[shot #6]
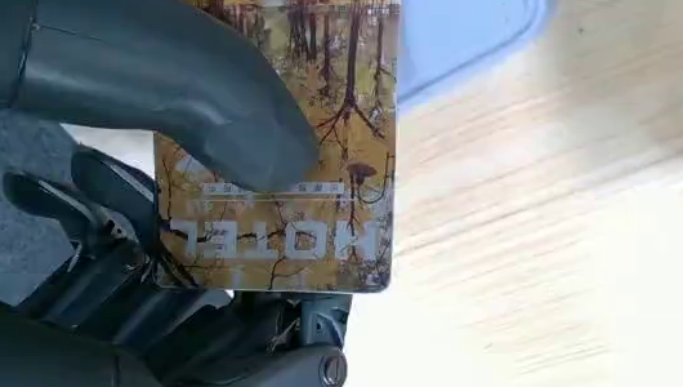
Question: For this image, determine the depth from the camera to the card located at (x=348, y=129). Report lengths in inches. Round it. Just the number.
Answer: 5

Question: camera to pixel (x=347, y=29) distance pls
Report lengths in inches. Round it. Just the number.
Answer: 5

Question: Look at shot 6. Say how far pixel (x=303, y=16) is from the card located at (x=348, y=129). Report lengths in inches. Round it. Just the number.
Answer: 1

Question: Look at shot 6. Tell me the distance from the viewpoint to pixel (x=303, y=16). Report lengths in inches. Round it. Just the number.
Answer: 5

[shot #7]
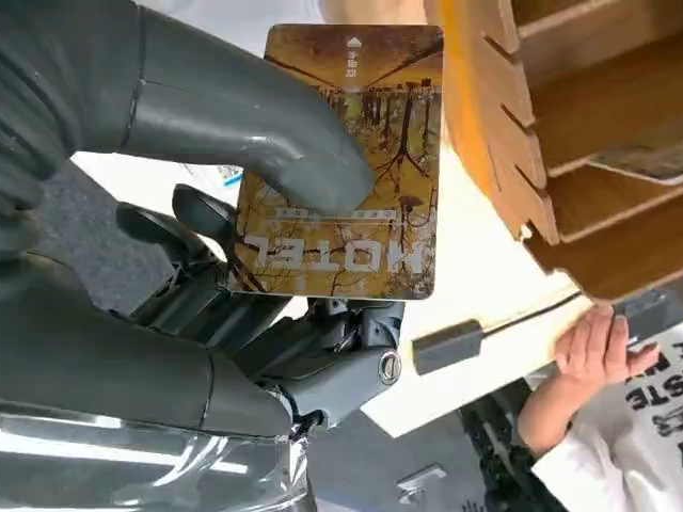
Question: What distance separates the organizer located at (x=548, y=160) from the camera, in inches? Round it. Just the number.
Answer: 7

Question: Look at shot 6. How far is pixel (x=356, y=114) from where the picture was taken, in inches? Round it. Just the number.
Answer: 5

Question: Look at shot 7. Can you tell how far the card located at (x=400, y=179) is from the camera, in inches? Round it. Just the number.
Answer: 5

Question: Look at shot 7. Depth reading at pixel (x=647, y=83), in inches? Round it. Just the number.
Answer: 7

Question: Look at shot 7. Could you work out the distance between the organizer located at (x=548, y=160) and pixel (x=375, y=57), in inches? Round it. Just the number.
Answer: 4

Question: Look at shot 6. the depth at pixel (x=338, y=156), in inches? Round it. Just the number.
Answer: 5

